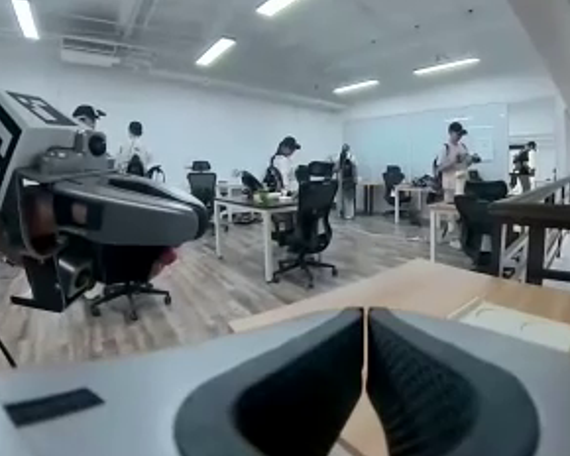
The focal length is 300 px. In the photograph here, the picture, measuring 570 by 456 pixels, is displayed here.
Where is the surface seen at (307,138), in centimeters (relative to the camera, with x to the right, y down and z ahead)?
(45.8, -196.5, 637.5)

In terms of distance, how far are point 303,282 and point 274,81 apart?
15.717ft

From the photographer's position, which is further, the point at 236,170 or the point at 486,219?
the point at 236,170

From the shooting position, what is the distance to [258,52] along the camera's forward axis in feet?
18.854

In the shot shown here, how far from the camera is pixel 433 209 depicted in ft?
8.699

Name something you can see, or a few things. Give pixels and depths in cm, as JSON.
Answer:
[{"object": "box", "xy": [513, 325], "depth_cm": 49.2}]

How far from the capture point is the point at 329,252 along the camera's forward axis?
4.106m

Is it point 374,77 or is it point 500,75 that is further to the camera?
point 374,77

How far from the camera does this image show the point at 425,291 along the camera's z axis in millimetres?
880

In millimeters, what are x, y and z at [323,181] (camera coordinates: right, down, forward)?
(362, -439, 2828)

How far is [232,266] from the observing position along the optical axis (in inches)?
148.12

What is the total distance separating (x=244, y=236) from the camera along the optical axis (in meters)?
5.130

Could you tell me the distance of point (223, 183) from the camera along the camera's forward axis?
597.9cm

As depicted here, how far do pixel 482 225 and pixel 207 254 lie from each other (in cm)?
343.0

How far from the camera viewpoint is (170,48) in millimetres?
4974

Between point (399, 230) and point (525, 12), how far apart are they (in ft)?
13.690

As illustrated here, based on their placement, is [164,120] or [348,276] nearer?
[348,276]

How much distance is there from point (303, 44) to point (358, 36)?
1.141m
